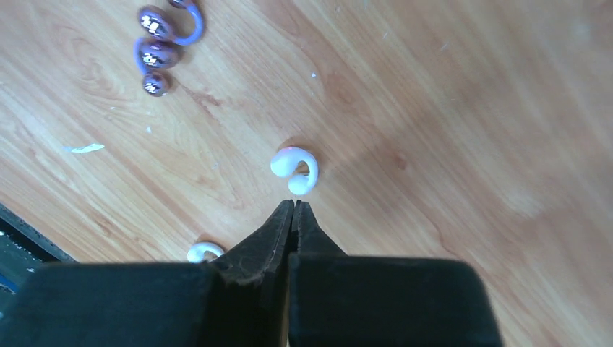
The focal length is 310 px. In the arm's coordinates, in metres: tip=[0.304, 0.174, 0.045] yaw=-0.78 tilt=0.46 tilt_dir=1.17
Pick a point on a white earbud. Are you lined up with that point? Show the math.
White earbud: at (286, 162)
Going straight down, the gripper lands at: (302, 180)
Gap right in the picture ≈ -0.008 m
Gap up in the picture ≈ 0.013 m
Picture right, in the arm's axes = (cos(yaw), sin(yaw)) = (cos(-0.78), sin(-0.78)) = (0.711, -0.703)
Picture up, in the arm's axes = (-sin(yaw), cos(yaw)) = (0.703, 0.711)
Move = gap right × picture right + gap up × picture up = -0.008 × (0.711, -0.703) + 0.013 × (0.703, 0.711) = (0.003, 0.015) m
Target = tip + move = (0.304, 0.174) + (0.003, 0.015) = (0.307, 0.189) m
Length of the move = √(0.003² + 0.015²) = 0.015 m
Lined up (within 0.02 m)? 0.015 < 0.02, so yes
